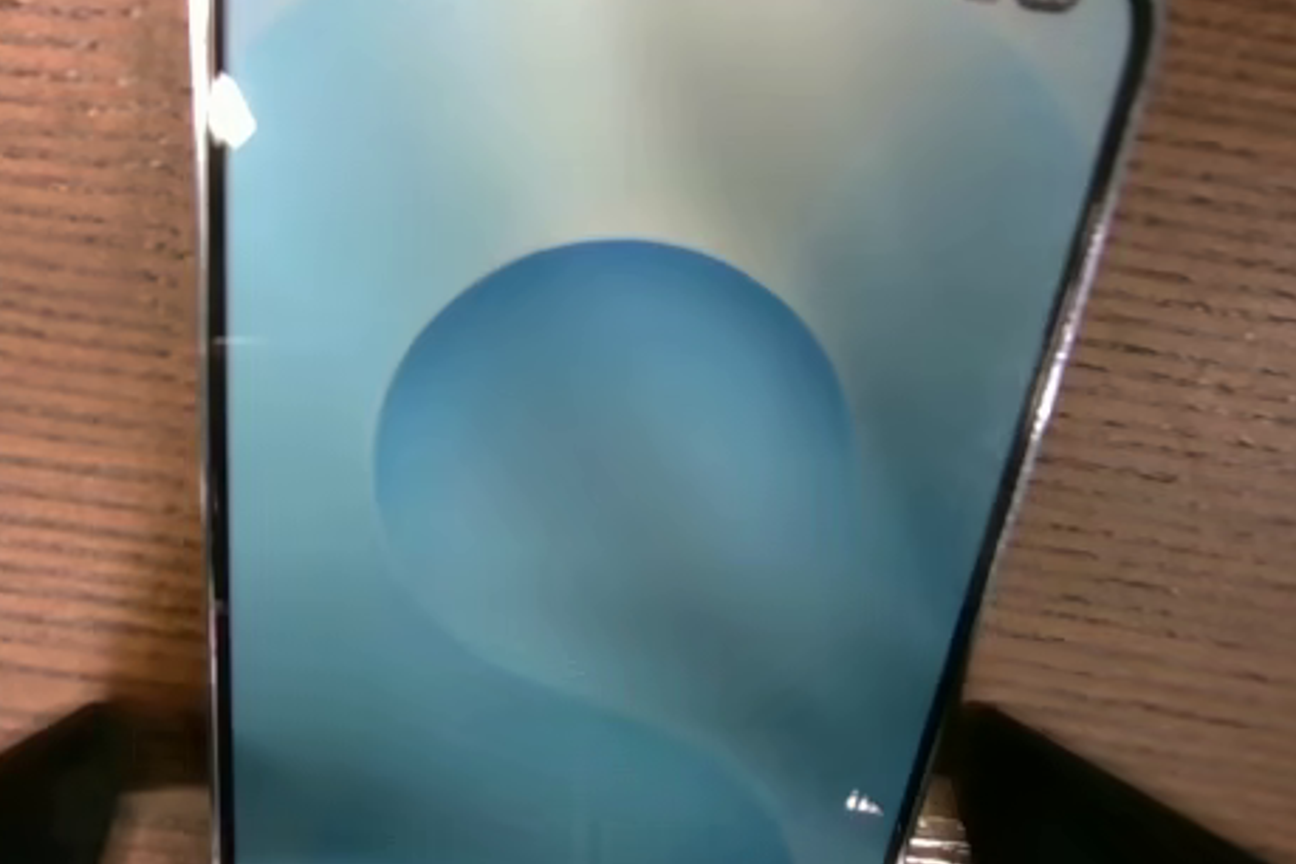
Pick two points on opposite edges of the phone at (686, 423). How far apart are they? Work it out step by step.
Real size ~ 7.7 cm
Edges: (207, 423), (1043, 423)
Size in pixels = 1043 - 207 = 836 px
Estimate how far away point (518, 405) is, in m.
0.079
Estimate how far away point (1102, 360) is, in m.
0.085
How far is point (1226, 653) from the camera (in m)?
0.096
